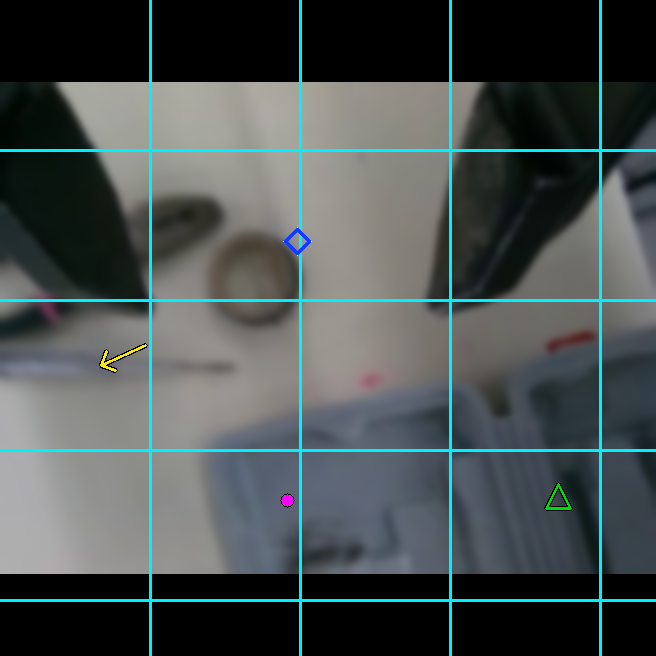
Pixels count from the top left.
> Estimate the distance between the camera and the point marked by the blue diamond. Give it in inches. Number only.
6.9
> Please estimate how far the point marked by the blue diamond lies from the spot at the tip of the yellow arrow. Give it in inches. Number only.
4.3
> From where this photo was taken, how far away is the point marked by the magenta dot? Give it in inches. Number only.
6.5
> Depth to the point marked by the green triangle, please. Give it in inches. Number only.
5.8
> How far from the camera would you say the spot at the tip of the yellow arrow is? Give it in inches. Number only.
7.4
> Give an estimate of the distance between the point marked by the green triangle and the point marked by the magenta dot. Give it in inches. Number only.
4.1
